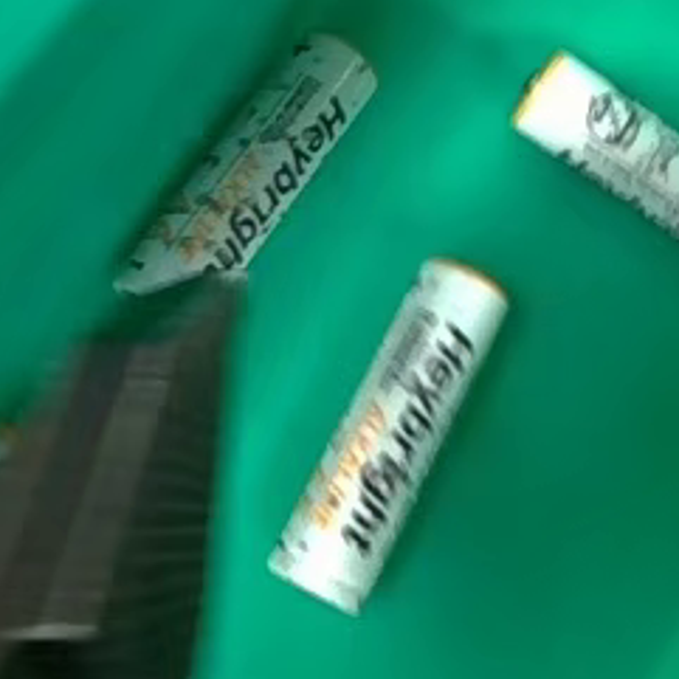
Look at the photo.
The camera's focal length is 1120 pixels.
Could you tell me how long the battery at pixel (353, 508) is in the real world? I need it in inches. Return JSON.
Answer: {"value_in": 2.0}
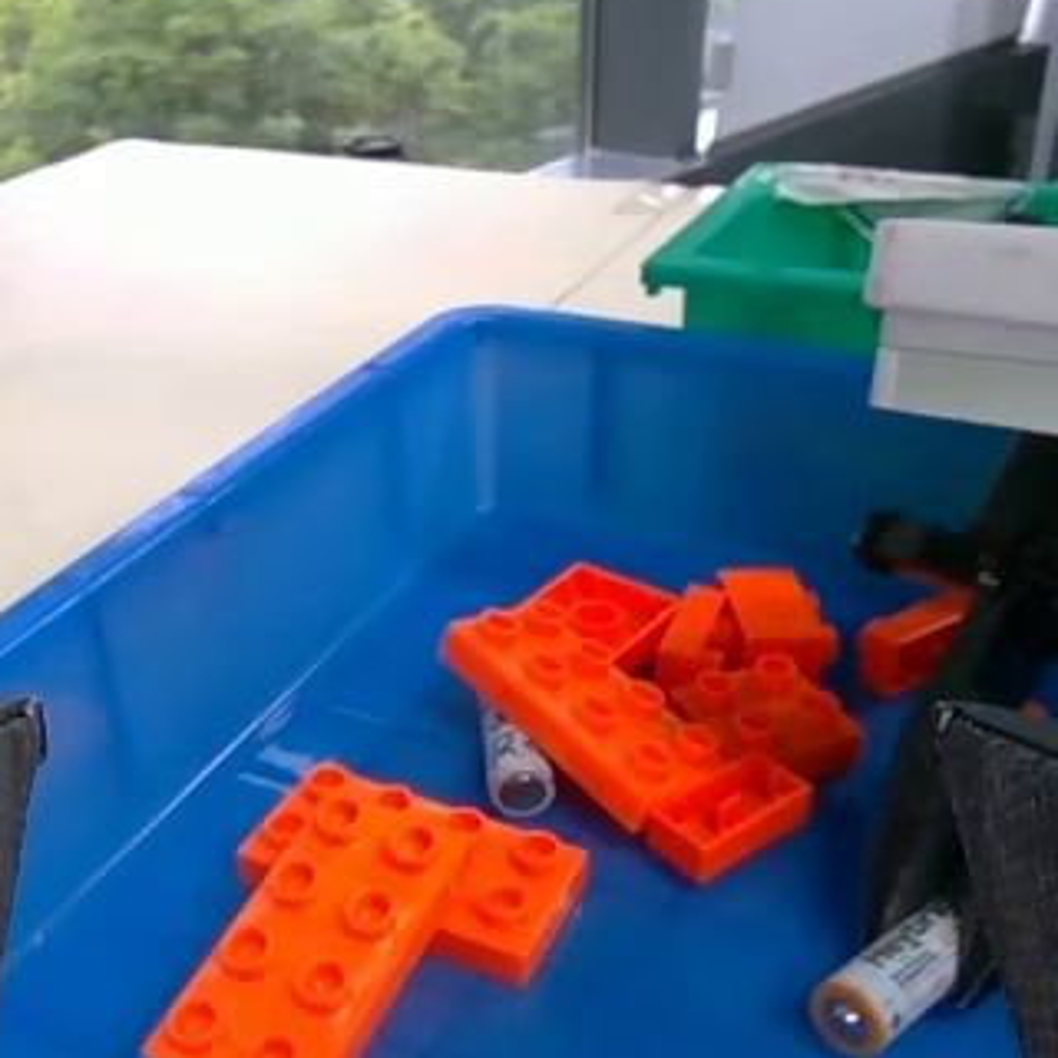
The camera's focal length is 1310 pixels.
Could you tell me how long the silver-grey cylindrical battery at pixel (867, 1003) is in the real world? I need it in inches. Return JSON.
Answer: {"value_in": 1.1}
